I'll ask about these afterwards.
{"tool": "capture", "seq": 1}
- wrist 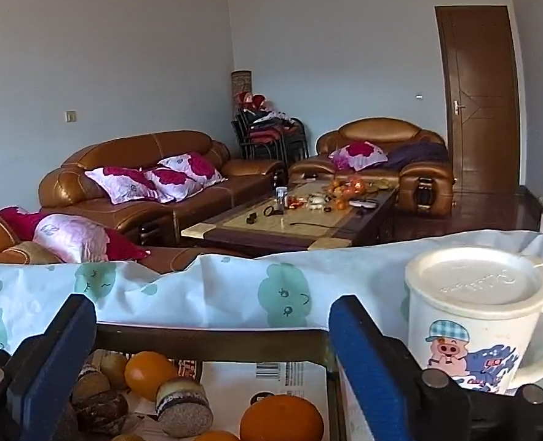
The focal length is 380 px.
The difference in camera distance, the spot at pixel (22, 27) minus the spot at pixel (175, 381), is 183 centimeters.
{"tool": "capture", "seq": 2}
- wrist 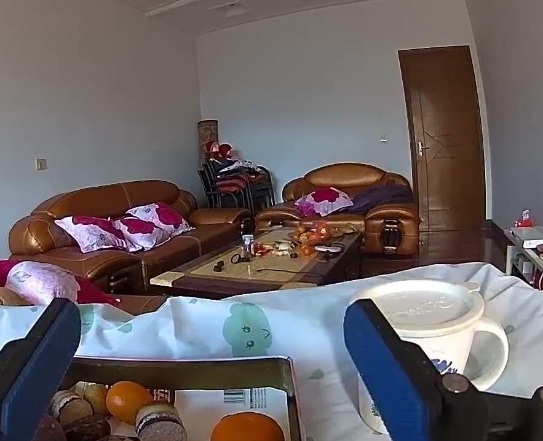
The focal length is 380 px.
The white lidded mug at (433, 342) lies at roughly 21 centimeters from the camera.
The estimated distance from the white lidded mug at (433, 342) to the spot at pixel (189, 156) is 444 centimeters.
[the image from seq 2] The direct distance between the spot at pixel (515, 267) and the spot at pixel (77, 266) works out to 254 centimeters.
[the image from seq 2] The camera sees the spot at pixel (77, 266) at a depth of 191 centimeters.
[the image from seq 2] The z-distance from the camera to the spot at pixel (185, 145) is 438 centimeters.
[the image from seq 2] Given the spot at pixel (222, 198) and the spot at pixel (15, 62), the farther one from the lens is the spot at pixel (222, 198).
